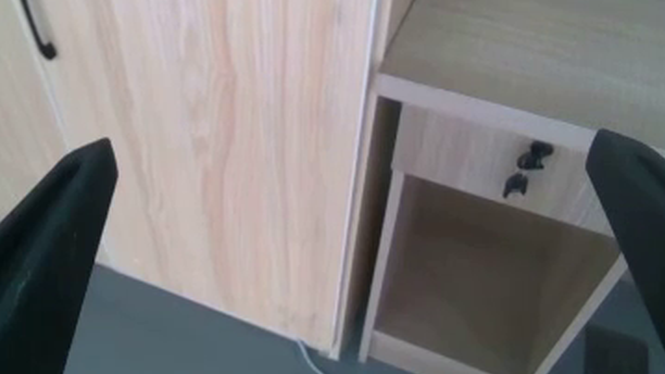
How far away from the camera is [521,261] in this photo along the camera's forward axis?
3.410ft

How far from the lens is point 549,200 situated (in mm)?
615

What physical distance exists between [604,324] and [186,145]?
0.796 meters

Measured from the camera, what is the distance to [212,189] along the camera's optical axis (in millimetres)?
795

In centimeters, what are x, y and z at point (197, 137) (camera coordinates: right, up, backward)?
(-16.5, 5.7, -72.9)

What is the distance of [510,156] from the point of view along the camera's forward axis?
588 mm

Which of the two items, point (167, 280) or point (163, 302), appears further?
point (163, 302)

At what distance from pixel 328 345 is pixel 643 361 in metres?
0.536

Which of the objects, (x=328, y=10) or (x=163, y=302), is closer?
(x=328, y=10)

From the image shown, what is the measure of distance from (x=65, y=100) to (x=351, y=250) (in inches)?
16.68

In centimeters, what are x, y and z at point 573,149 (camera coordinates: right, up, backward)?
(21.4, 3.3, -55.3)

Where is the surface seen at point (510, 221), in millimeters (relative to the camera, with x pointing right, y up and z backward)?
(311, -63, -1084)

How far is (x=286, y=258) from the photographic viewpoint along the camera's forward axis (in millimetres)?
839

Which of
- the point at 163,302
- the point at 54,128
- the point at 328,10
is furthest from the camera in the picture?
the point at 163,302

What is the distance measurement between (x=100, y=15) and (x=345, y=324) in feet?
1.874

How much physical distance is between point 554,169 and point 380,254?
11.26 inches

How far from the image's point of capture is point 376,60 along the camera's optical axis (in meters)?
0.572

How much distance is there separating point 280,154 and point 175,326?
1.756ft

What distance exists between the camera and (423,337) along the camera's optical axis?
962mm

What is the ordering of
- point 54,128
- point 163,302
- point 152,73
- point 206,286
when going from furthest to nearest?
point 163,302 > point 206,286 > point 54,128 > point 152,73

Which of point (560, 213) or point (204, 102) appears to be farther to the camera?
point (204, 102)

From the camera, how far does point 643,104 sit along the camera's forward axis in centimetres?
55.8

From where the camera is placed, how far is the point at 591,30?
62.0 cm
